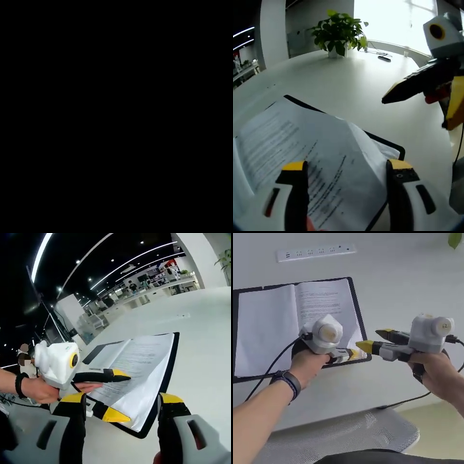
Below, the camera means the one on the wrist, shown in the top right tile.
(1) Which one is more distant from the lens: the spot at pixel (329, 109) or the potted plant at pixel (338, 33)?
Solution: The potted plant at pixel (338, 33).
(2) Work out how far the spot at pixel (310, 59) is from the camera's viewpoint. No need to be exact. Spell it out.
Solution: Sixty-two centimetres.
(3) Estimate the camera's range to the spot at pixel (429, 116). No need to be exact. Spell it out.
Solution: Twenty centimetres.
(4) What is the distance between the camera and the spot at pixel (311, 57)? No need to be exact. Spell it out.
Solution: Sixty-eight centimetres.
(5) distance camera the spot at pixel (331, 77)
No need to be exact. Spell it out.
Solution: Thirty-four centimetres.
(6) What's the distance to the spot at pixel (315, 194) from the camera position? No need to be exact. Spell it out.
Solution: Nine centimetres.
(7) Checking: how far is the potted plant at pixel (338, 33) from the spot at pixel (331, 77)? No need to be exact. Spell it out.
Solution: Thirty-six centimetres.
